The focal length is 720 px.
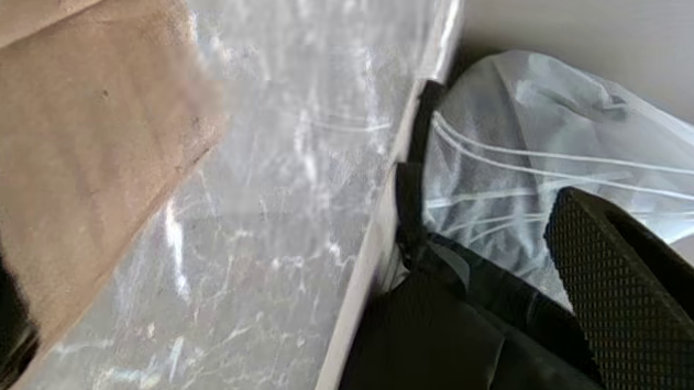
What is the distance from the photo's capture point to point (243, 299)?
0.279m

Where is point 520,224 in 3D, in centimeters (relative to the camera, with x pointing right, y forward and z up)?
(15.7, 70.1, -2.9)

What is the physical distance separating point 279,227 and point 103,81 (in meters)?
0.201

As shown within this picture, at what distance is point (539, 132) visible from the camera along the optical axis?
0.731 m

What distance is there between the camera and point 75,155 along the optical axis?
0.101 meters

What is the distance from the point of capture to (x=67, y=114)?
0.324 ft

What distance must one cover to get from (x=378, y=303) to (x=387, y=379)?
0.063 metres

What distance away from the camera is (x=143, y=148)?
11.3 cm

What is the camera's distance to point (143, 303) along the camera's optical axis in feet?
0.610

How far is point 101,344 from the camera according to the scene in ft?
0.549

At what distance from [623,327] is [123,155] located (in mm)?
77

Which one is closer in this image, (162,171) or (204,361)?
(162,171)

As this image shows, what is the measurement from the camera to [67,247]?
0.099m

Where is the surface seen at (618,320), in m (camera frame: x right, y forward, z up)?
(0.037, 0.107, -0.018)

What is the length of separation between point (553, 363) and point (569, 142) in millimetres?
226

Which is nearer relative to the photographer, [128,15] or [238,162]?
[128,15]

